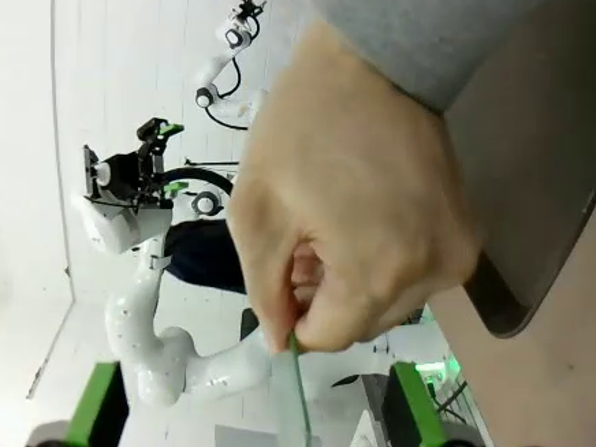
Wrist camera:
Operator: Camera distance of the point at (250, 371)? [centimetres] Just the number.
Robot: 102.6
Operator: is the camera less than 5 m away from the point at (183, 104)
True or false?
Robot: true
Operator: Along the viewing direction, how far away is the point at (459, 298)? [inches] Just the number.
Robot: 30.0
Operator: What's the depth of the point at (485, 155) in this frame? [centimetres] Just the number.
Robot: 39.6
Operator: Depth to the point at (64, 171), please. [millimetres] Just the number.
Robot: 3085
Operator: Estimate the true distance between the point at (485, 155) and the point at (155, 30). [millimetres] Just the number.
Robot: 2797
